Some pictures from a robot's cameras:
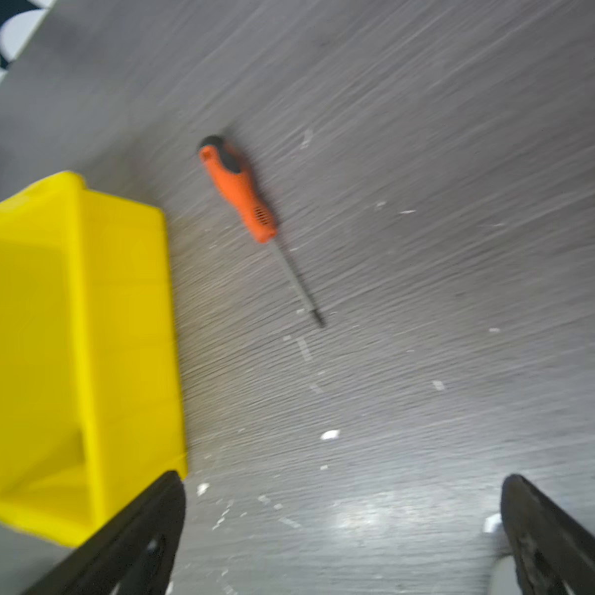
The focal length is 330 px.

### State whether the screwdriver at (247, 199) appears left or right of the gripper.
left

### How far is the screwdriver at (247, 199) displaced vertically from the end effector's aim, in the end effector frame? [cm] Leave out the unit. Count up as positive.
3.9

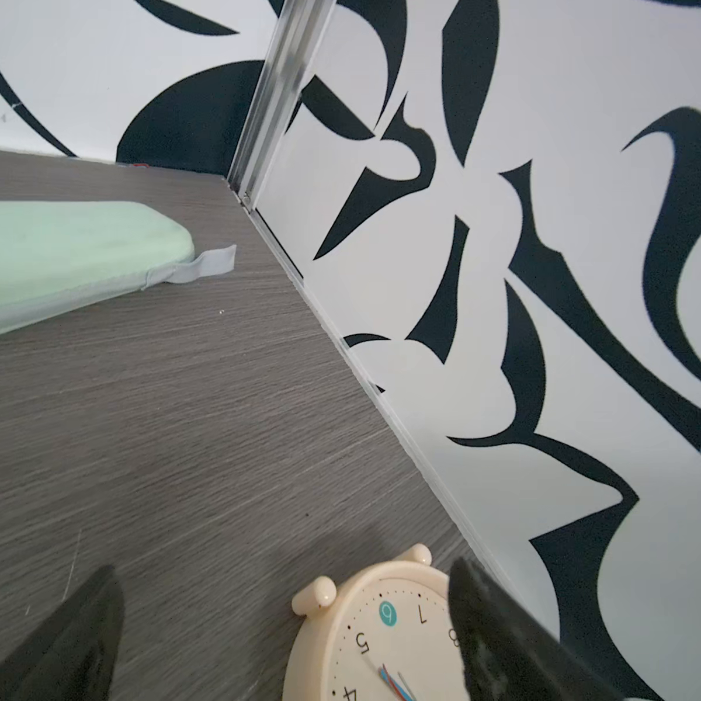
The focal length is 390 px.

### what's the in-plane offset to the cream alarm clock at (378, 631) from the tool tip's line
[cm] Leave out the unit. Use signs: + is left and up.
[-4.1, -10.3]

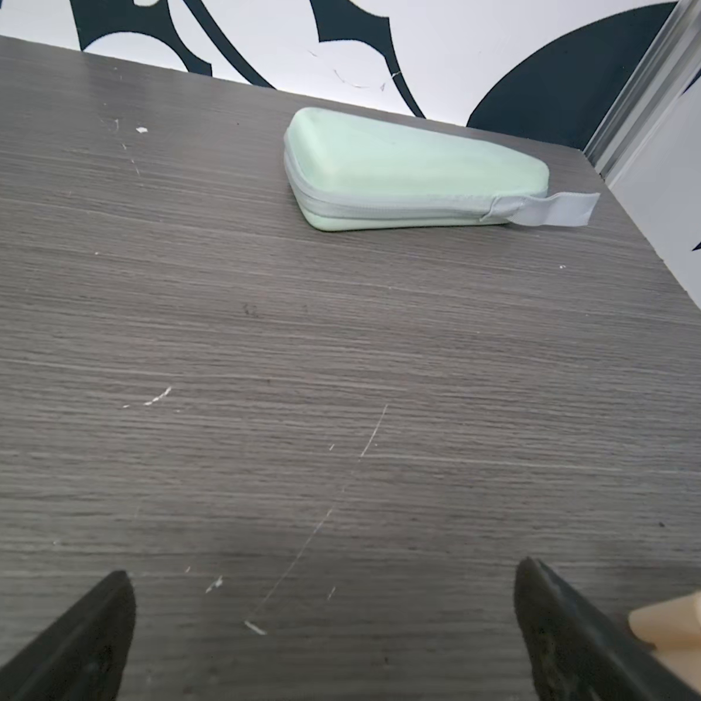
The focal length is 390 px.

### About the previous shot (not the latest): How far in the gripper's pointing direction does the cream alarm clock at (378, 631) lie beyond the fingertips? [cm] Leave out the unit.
4.5

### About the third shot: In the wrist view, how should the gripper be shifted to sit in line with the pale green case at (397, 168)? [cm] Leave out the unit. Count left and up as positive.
[-4.0, 7.3]

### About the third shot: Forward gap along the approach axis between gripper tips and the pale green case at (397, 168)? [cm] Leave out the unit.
18.4

